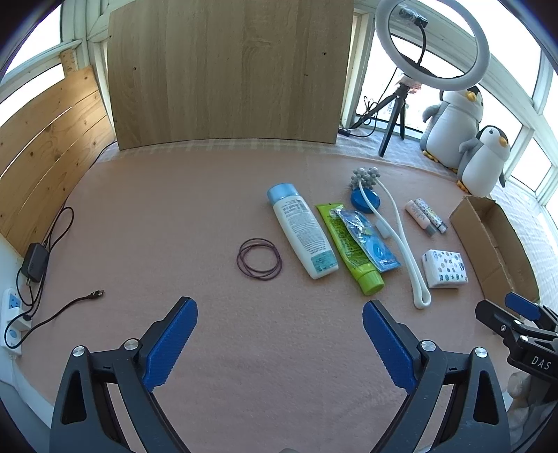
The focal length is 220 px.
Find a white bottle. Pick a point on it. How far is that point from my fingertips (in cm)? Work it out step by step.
Where the fingertips would meet: pixel (279, 294), depth ≈ 13.1 cm
White bottle: pixel (307, 238), depth ≈ 25.7 cm
Ahead = object depth - fingertip depth = 25.7 - 13.1 = 12.6 cm
Right of the fingertips ≈ 3.3 cm
Down from the fingertips ≈ -3.5 cm
Total distance = √(ahead² + right² + down²) = √(12.6² + 3.3² + (-3.5)²) = 13.5 cm
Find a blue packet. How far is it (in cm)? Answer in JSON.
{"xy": [355, 221], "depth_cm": 28.6}
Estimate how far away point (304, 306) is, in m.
0.231
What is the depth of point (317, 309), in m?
0.230
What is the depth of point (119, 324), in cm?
19.3
